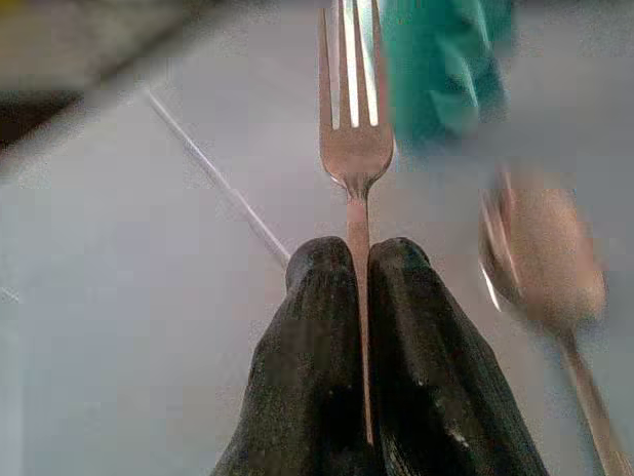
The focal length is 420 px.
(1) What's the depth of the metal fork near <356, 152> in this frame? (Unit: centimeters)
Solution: Around 12.5 cm.
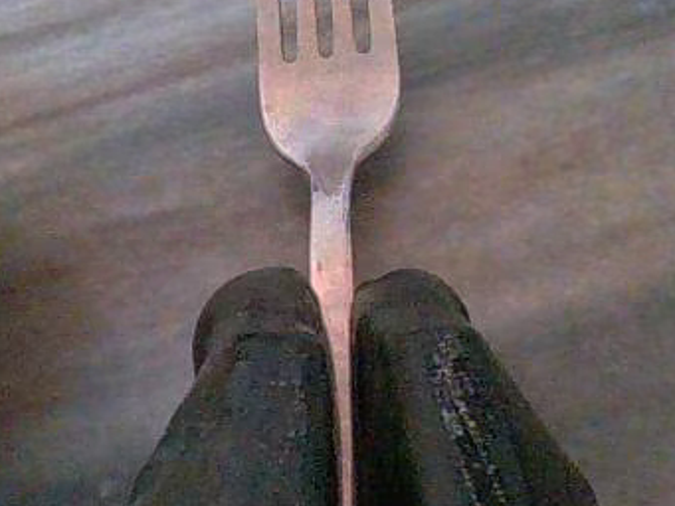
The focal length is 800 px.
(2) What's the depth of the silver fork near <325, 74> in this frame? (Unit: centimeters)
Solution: Around 13.6 cm.
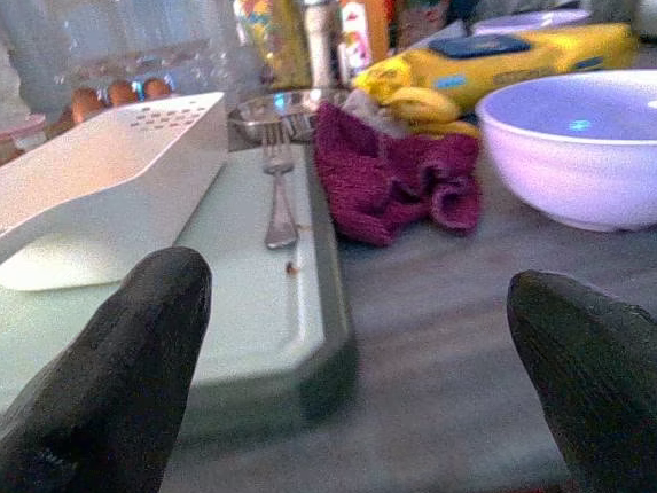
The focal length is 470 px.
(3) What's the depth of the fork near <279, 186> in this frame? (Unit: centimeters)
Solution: Around 27.9 cm.
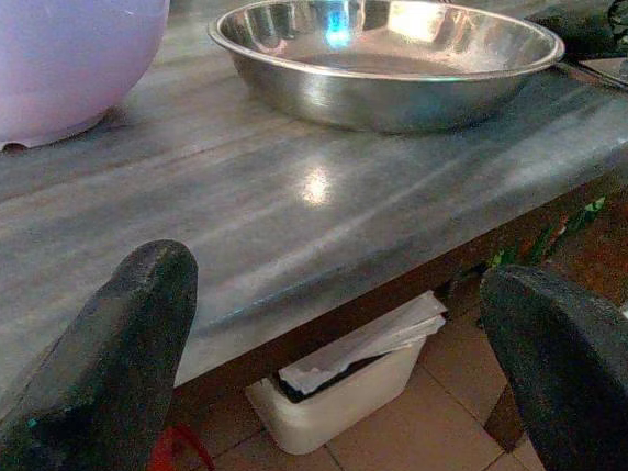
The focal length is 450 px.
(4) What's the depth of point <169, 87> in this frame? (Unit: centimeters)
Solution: Around 21.5 cm.
